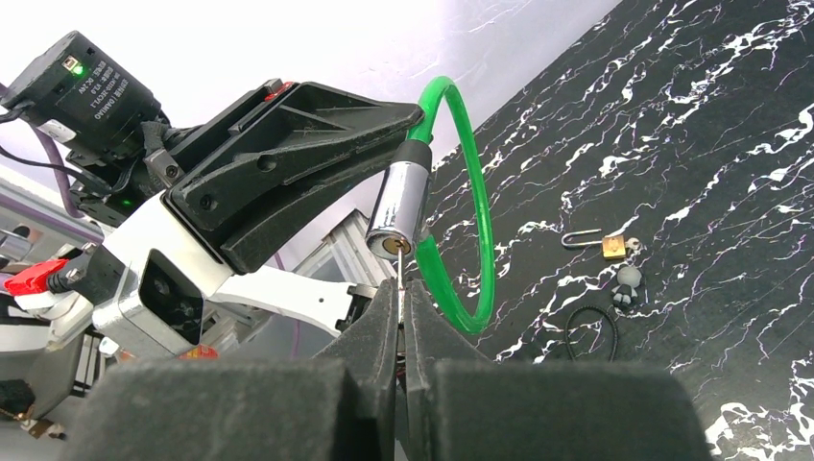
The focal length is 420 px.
Question: What depth does the camera see the probably slick lock barrel located at 396,220 at? Round it.
Answer: 16 cm

Question: 3 cm wide hole, the probably slick lock barrel located at 396,220 pass or not
Answer: Yep

